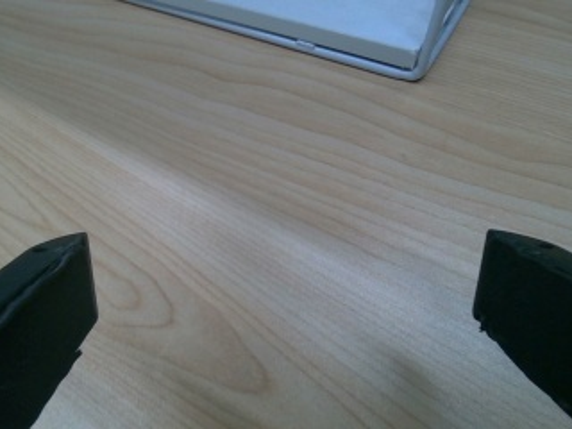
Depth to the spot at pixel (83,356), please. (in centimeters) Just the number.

12.0

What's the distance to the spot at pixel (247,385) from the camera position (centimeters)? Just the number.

11.6

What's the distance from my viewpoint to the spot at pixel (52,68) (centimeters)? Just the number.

20.5

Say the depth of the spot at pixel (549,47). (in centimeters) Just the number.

20.5

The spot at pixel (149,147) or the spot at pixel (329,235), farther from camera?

spot at pixel (149,147)

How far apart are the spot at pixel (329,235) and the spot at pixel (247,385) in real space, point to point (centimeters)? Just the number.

5.9

